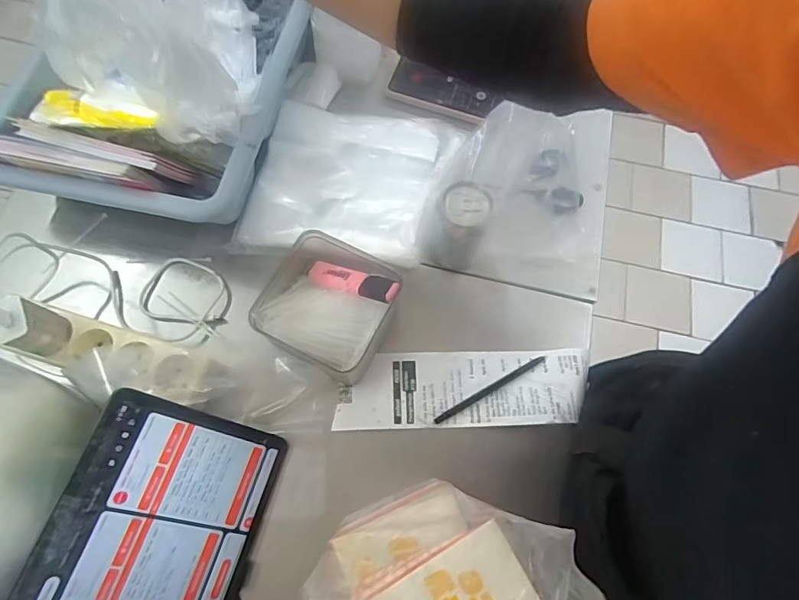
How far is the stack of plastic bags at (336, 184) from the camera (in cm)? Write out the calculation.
Edge pixels: (235, 240), (463, 136)
Actual span ≈ 30.4 cm
Span in the image = √((463 − 235)² + (240 − 136)²) = 251 px
Focal length ≈ 460 px
Distance from the camera = focal length × actual span / span in the image = 460 × 30.4 / 251 = 55.7 cm
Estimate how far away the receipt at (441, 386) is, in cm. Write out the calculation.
Edge pixels: (341, 394), (584, 388)
Actual span ≈ 25.4 cm
Span in the image = √((584 − 341)² + (394 − 388)²) = 243 px
Distance from the camera = focal length × actual span / span in the image = 460 × 25.4 / 243 = 48.1 cm
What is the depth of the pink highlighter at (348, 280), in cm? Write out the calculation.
Edge pixels: (308, 270), (398, 292)
Actual span ≈ 9.3 cm
Span in the image = √((398 − 308)² + (292 − 270)²) = 93 px
Distance from the camera = focal length × actual span / span in the image = 460 × 9.3 / 93 = 46.0 cm
